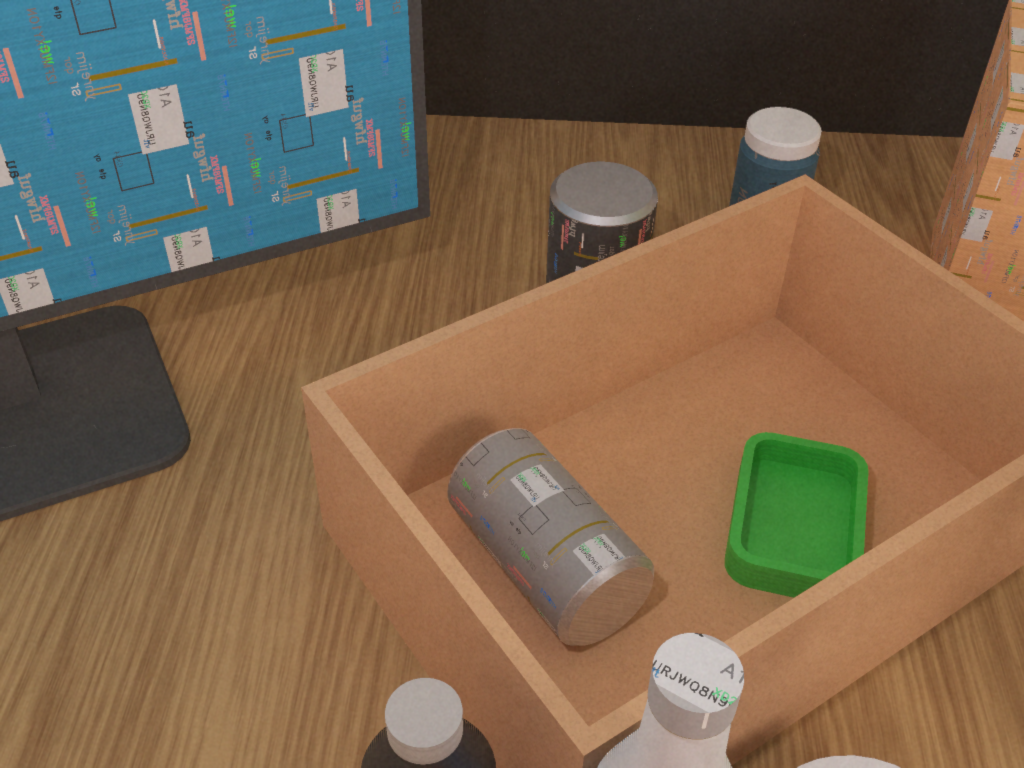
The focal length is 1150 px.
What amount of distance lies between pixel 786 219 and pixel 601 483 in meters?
0.225

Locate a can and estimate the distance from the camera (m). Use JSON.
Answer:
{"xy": [550, 536], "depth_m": 0.625}

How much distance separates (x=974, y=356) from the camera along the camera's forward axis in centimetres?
70.6

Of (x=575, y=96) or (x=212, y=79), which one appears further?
(x=575, y=96)

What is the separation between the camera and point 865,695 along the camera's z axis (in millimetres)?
632

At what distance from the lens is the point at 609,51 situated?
1.003m

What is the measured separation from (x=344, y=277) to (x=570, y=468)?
258mm

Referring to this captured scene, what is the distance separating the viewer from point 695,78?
1.016m

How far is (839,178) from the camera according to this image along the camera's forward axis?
0.992m

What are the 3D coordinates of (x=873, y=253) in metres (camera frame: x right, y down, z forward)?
(0.234, -0.085, 0.744)

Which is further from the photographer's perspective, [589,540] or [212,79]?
[212,79]

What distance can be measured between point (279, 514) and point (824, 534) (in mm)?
337

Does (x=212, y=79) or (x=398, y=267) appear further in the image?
(x=398, y=267)

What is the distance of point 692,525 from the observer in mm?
712

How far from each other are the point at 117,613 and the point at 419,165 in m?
0.344

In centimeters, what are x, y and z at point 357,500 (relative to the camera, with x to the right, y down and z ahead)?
(-8.3, 6.3, 62.0)

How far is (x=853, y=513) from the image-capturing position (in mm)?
699

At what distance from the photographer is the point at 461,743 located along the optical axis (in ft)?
1.501
